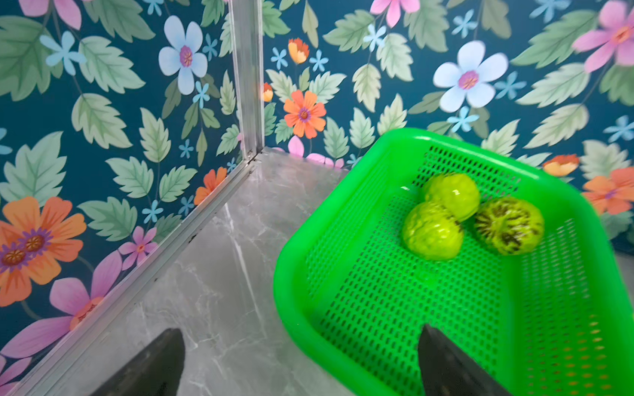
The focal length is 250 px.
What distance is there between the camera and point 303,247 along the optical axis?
22.6cm

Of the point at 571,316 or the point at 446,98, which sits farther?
the point at 446,98

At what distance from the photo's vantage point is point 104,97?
0.26m

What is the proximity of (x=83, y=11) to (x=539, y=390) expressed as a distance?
51.4 centimetres

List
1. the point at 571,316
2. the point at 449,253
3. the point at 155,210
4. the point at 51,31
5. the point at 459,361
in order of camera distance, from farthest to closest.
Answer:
1. the point at 155,210
2. the point at 449,253
3. the point at 571,316
4. the point at 51,31
5. the point at 459,361

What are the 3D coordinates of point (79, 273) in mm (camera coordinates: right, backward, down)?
(-274, -276, 81)

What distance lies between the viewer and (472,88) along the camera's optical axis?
38.4cm

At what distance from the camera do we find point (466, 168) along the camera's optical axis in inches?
15.91

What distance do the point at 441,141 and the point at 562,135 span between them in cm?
16.0

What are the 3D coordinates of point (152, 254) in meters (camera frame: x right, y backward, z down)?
(-0.237, -0.349, 0.075)

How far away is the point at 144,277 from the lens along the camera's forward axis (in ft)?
1.00

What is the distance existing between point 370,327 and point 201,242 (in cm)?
23.6

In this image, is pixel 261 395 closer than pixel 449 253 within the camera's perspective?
Yes

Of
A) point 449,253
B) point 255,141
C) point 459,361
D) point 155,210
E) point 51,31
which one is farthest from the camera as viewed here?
point 255,141

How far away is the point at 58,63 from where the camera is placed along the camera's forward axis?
8.40 inches

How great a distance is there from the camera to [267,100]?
0.50 metres

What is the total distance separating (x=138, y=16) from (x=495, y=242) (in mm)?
505

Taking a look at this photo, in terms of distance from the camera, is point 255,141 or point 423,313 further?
point 255,141

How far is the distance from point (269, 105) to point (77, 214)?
351 millimetres

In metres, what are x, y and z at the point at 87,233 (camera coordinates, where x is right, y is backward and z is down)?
(-0.263, -0.275, 0.038)

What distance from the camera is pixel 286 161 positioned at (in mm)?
495

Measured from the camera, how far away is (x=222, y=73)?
411 mm

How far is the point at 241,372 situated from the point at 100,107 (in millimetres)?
292
